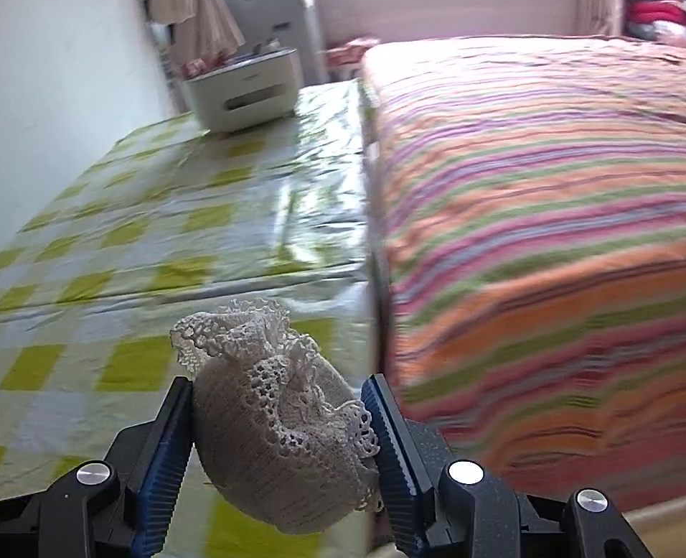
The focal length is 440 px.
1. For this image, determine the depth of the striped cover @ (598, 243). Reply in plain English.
30.6 centimeters, roughly.
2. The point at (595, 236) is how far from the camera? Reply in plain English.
About 31.3 centimeters from the camera.
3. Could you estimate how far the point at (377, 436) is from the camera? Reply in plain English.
Roughly 10.3 centimeters.
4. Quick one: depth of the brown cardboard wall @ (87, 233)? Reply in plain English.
I can't find the brown cardboard wall in this picture.
